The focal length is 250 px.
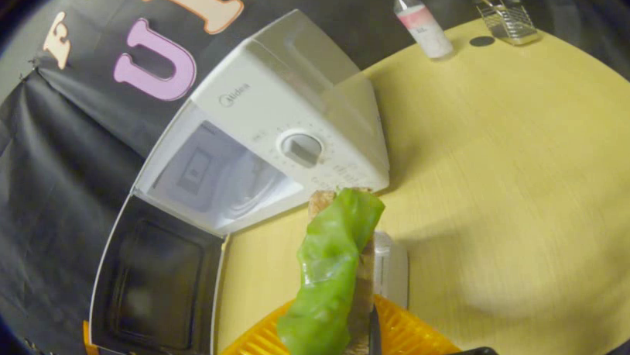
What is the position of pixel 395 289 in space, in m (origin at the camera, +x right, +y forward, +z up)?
(0.067, 0.181, -0.107)

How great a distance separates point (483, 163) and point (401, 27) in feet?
1.351

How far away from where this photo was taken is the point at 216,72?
182mm

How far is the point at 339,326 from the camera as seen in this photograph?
79mm

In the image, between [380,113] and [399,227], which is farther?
[380,113]

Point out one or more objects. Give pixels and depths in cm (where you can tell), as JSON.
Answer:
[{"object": "green lettuce leaf", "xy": [332, 274], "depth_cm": 9.7}, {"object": "wire holder", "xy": [506, 20]}, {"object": "white microwave", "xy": [295, 115], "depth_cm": 22.0}, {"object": "pink-labelled bottle", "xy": [422, 22], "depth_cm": 30.8}, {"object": "small white tray", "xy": [394, 268], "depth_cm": 18.9}]

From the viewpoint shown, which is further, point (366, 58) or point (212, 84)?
point (366, 58)

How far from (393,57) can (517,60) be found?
11.55 inches

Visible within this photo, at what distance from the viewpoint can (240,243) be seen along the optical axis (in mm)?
466

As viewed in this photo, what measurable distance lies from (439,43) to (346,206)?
418 millimetres

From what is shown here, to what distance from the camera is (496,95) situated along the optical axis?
247mm

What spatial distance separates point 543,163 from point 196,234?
56.4cm

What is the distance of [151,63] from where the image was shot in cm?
52.9

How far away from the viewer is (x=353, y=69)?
398 mm

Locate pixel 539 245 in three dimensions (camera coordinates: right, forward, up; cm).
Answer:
(19.1, 13.7, -6.2)

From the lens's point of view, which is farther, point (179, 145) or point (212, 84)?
point (179, 145)

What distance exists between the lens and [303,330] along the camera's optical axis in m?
0.077

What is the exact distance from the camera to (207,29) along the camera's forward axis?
451 millimetres
